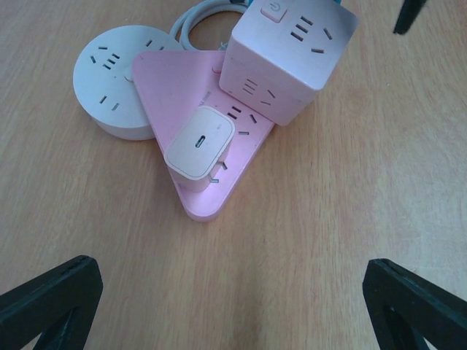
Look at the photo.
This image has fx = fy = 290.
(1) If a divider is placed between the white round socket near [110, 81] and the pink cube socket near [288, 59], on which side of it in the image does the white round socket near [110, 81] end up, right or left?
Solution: Left
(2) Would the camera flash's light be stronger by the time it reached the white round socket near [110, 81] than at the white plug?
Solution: No
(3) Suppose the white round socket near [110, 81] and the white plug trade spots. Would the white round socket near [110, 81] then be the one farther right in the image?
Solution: Yes
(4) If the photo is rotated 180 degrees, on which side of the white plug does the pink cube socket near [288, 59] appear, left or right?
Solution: Left
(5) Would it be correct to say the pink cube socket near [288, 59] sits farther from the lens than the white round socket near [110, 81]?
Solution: No
